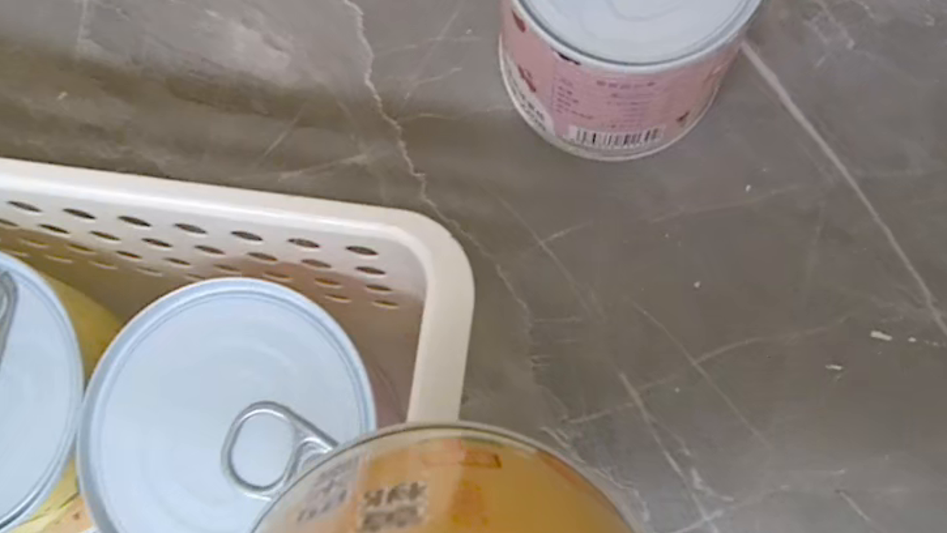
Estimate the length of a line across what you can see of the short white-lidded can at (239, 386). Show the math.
True size ≈ 7.5 cm
Edges: (100, 529), (318, 307)
Apparent size = √((318 - 100)² + (529 - 307)²) = 311 px
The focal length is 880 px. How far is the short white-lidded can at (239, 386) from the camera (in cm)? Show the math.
Depth = focal length · true size / apparent size = 880 · 7.5 / 311 = 21.2 cm
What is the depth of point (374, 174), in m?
0.299
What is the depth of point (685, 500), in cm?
27.3
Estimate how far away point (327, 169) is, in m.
0.300
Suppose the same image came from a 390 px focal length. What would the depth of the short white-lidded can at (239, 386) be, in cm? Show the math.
Depth = focal length · true size / apparent size = 390 · 7.5 / 311 = 9.4 cm
